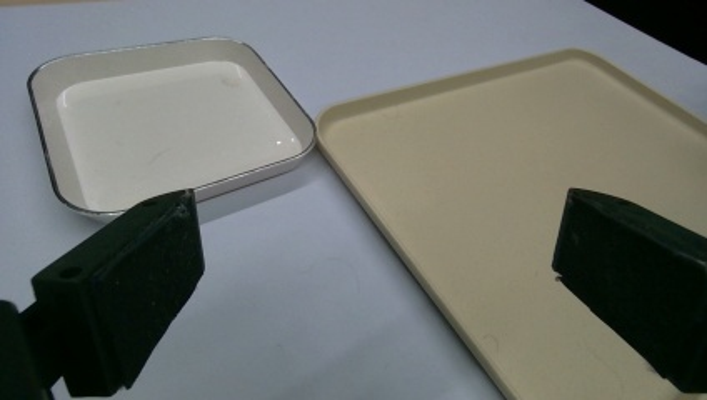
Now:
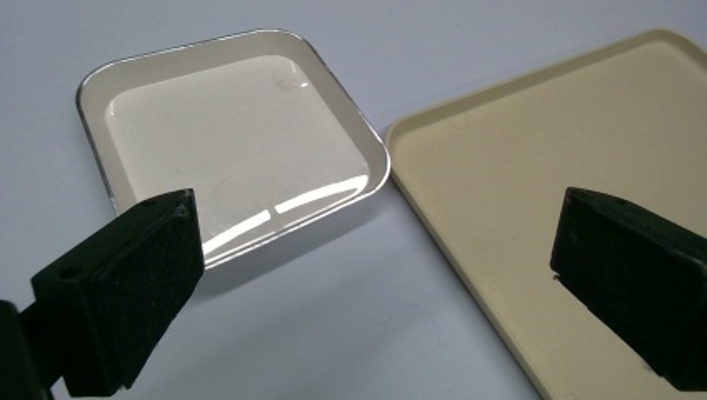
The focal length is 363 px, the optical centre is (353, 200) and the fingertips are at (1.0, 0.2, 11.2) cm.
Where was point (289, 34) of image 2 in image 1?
[237, 42]
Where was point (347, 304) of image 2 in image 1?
[270, 255]
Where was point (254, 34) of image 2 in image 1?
[204, 41]
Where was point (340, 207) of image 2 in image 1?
[264, 169]
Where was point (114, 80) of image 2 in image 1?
[68, 72]
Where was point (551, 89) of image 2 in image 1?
[479, 91]
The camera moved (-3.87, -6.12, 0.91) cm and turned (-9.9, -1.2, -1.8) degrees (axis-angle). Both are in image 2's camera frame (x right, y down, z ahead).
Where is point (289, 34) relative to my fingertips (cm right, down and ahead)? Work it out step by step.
In image 1: (237, 42)
Lens distortion: small
Without the rotation = (237, 42) rotated by (9.9, 1.2, 1.8) degrees = (241, -42)
Disparity in y = -42 - 34 = -76 px
Pixels from centre = -42 - 200 = -242 px
Depth = (focal length * move down - pixels from centre * move ahead) / disparity = (363 * (-6.12) - (-242) * 0.91) / (-76) = (-2221.56 - (-220.22)) / (-76) = -2001.34 / (-76) = 26.3 cm
Right of the camera = (x - centre x) * depth / focal length = (289 - 353) * 26.3 / 363 = -4.6 cm
Down from the camera = (y - centre y) * depth / focal length = (34 - 200) * 26.3 / 363 = -12.0 cm
Offset = (right, down, depth) - fingertips = (-4.6, -12.0, 26.3) - (1.0, 0.2, 11.2) = (-5.6, -12.2, 15.1) cm
Would closing now pinch that exact spot? no
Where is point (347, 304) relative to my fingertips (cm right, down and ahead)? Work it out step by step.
In image 1: (270, 255)
Lens distortion: small
Without the rotation = (270, 255) rotated by (9.9, 1.2, 1.8) degrees = (278, 189)
Disparity in y = 189 - 304 = -115 px
Pixels from centre = 189 - 200 = -11 px
Depth = (focal length * move down - pixels from centre * move ahead) / disparity = (363 * (-6.12) - (-11) * 0.91) / (-115) = (-2221.56 - (-10.01)) / (-115) = -2211.55 / (-115) = 19.2 cm
Right of the camera = (x - centre x) * depth / focal length = (347 - 353) * 19.2 / 363 = -0.3 cm
Down from the camera = (y - centre y) * depth / focal length = (304 - 200) * 19.2 / 363 = 5.5 cm
Offset = (right, down, depth) - fingertips = (-0.3, 5.5, 19.2) - (1.0, 0.2, 11.2) = (-1.3, 5.3, 8.0) cm
Would closing now pinch that exact spot? no
